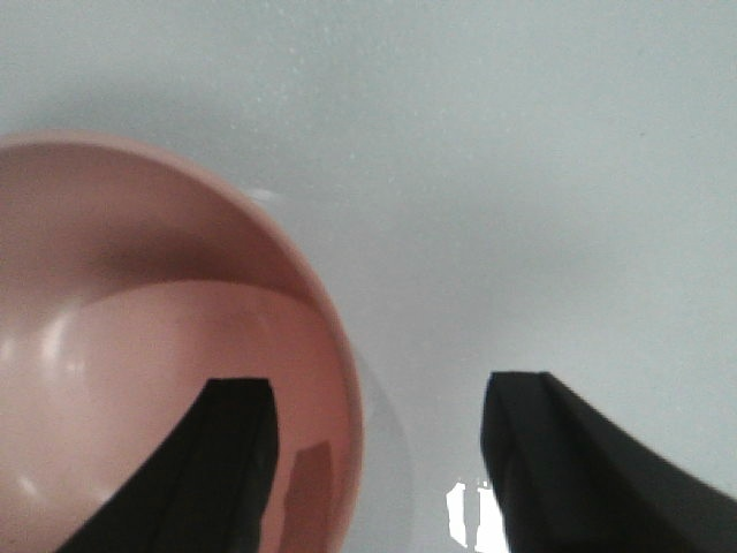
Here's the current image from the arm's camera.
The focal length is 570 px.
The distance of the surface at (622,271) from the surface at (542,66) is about 7.0 cm.
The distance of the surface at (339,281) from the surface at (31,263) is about 8.8 cm.
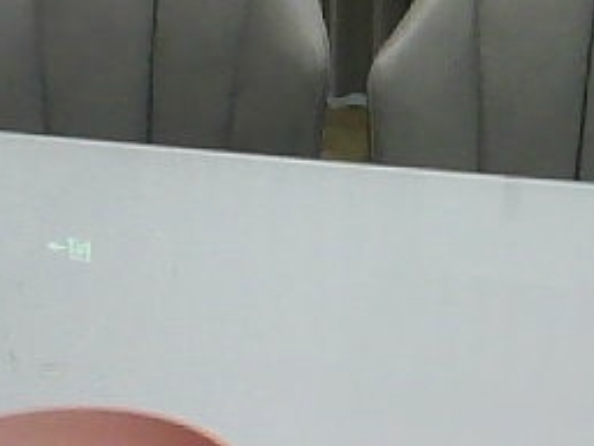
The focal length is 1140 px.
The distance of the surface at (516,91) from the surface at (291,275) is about 69.1 cm.
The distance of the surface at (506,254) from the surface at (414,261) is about 6.8 cm.
